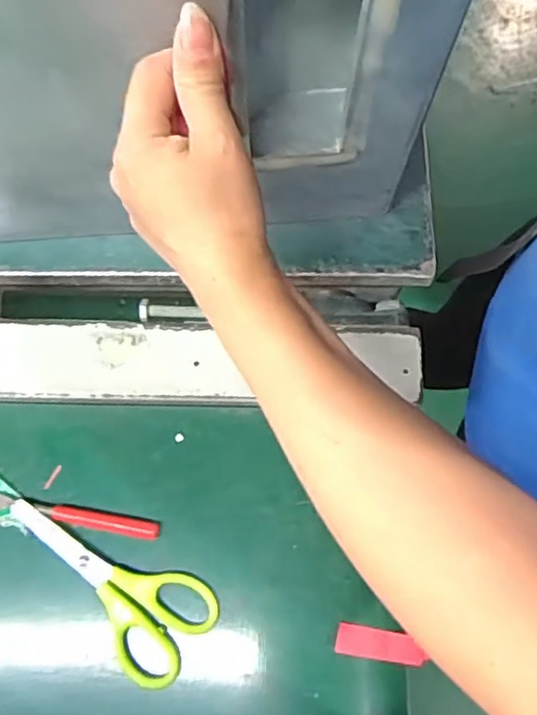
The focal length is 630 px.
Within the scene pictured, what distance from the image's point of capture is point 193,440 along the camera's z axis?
389mm

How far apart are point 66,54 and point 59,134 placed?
5.8cm

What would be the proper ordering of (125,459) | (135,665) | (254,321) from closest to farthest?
(254,321), (135,665), (125,459)

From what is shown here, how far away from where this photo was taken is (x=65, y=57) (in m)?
0.272

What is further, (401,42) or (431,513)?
(401,42)

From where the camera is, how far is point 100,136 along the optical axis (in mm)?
326

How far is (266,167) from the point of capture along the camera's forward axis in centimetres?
36.5

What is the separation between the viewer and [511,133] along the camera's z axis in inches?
51.22

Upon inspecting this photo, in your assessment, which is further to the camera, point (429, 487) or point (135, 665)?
point (135, 665)

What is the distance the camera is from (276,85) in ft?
1.195

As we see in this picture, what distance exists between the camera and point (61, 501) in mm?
377

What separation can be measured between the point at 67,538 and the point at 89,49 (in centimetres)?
25.7

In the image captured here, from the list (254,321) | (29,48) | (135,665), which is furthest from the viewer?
(135,665)

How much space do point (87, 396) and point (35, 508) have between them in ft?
0.233

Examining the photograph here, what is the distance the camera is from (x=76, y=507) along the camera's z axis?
0.375 metres

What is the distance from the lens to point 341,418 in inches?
8.66

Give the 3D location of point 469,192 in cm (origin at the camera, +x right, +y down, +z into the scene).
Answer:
(39.4, -32.4, 122.7)

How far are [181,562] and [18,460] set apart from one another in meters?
0.116

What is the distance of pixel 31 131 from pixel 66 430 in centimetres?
17.4

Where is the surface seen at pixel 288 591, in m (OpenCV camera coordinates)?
(0.012, 0.134, 0.366)

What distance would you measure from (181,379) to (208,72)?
195mm

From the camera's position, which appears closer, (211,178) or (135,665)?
(211,178)

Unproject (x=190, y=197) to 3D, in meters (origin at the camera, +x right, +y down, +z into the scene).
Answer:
(-0.030, -0.061, 0.242)
